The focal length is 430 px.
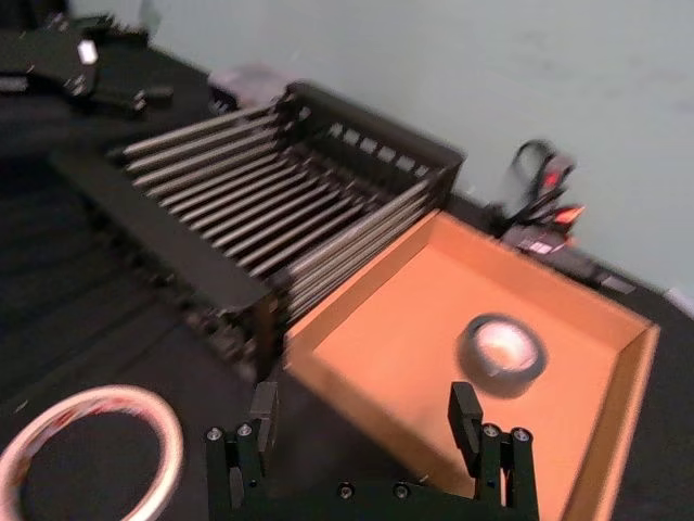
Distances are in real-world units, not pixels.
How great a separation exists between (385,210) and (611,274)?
26.2 centimetres

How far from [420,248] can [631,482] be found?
0.238 meters

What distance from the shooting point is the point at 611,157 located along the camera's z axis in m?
0.387

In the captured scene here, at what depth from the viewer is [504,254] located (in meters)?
0.375

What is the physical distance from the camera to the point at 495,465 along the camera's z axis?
147 mm

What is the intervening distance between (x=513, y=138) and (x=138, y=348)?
0.394m

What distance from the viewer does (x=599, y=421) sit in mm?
297

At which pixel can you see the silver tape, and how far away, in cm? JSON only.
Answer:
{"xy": [501, 351], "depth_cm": 33.5}

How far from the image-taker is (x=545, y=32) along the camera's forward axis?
374 mm

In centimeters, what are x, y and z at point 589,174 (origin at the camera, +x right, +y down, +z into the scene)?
(22.9, -8.9, 40.6)

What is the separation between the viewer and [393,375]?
1.013ft

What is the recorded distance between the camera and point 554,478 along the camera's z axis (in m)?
0.267

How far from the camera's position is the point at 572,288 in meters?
0.350

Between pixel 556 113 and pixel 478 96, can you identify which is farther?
pixel 478 96

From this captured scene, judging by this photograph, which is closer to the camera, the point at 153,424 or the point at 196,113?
the point at 153,424

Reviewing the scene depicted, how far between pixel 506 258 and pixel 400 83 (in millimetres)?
247

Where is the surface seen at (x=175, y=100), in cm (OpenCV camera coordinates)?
(-25.0, -23.8, 60.7)

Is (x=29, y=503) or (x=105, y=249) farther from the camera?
(x=105, y=249)
